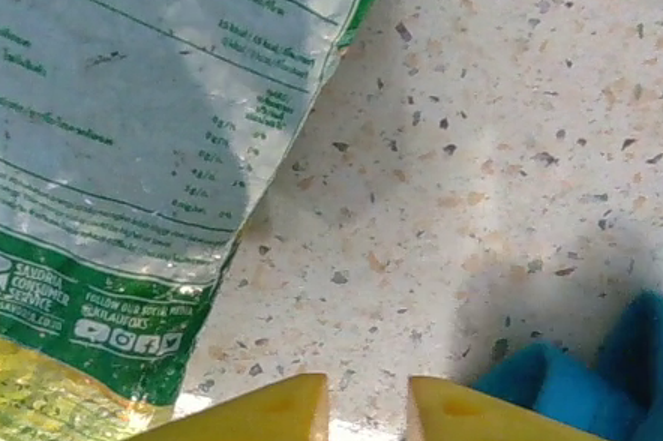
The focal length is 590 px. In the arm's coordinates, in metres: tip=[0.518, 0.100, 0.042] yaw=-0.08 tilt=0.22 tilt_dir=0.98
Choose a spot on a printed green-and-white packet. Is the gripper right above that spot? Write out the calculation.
Printed green-and-white packet: at (74, 59)
Spot straight below the gripper: (352, 325)
Gap right in the image ≈ -0.037 m
Gap up in the image ≈ 0.054 m
Image right, in the arm's axes = (cos(yaw), sin(yaw)) = (cos(-0.08), sin(-0.08)) = (0.997, -0.080)
Image up, in the arm's axes = (-sin(yaw), cos(yaw)) = (0.080, 0.997)
Move = gap right × image right + gap up × image up = -0.037 × (0.997, -0.080) + 0.054 × (0.080, 0.997) = (-0.033, 0.057) m
Goal = tip + move = (0.518, 0.100) + (-0.033, 0.057) = (0.485, 0.157) m
Distance to move = √((-0.033)² + 0.057²) = 0.066 m
Lined up (within 0.02 m)? 0.066 ≥ 0.02, so no
